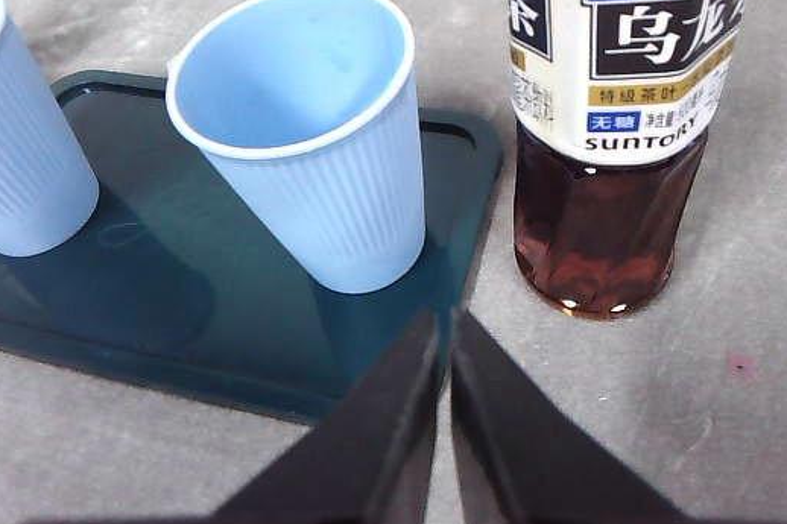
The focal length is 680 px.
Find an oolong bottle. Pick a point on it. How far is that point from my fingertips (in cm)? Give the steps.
Where the fingertips would meet: pixel (446, 332), depth ≈ 12.3 cm
Oolong bottle: pixel (628, 64), depth ≈ 17.1 cm
Ahead = object depth − fingertip depth = 17.1 − 12.3 = 4.8 cm
Right of the fingertips ≈ 4.6 cm
Down from the fingertips ≈ -5.6 cm
Straight-line distance = √(ahead² + right² + down²) = √(4.8² + 4.6² + (-5.6)²) = 8.7 cm
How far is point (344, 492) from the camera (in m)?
0.07
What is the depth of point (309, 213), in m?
0.24
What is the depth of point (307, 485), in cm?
7.1
